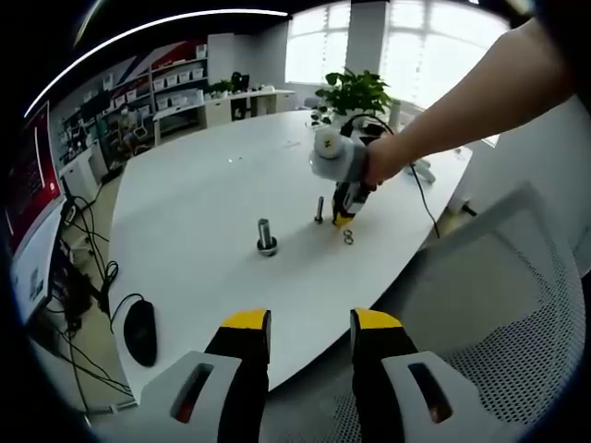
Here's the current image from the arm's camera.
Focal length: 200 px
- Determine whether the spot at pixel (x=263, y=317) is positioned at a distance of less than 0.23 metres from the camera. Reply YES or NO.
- YES
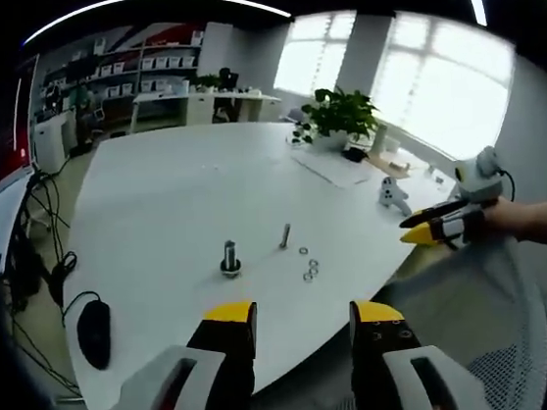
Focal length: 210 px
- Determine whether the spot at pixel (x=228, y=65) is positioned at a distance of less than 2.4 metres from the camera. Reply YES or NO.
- NO
